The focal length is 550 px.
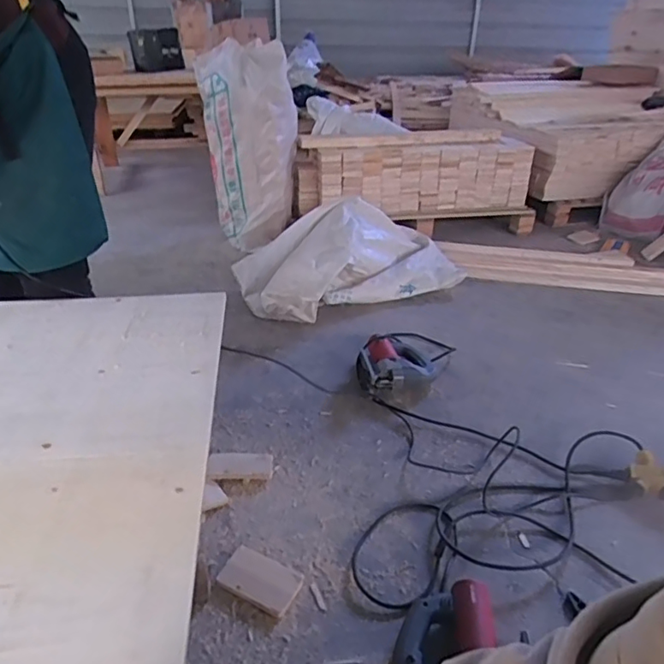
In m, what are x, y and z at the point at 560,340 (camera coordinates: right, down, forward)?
(0.702, 0.025, 1.691)

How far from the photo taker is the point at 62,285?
111.1 cm

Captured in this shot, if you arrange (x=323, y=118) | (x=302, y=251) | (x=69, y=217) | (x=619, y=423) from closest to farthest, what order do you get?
1. (x=69, y=217)
2. (x=619, y=423)
3. (x=302, y=251)
4. (x=323, y=118)

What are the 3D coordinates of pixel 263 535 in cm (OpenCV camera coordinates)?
(-13.4, 40.1, 108.4)

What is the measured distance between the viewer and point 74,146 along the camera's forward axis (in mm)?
1027

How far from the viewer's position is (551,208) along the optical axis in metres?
2.474

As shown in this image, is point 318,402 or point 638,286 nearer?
point 318,402

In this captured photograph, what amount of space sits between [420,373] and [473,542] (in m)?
0.493

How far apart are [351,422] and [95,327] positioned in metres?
0.649

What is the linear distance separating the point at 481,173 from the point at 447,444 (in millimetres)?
1317

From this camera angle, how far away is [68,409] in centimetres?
82.7

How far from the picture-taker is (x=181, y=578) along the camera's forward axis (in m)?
0.575

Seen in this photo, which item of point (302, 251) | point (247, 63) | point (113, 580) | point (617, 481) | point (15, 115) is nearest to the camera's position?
point (113, 580)

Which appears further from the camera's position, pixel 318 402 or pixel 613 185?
pixel 613 185

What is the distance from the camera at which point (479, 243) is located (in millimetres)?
2190

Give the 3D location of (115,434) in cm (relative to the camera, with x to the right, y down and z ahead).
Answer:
(-30.9, 14.6, 78.2)

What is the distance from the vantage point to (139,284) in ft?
6.769

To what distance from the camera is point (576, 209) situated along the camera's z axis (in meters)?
2.503

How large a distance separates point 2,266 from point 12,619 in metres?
0.769

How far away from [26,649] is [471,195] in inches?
83.79

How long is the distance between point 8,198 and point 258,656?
36.29 inches

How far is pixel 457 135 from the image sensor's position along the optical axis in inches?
88.93

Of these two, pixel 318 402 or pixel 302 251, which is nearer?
pixel 318 402
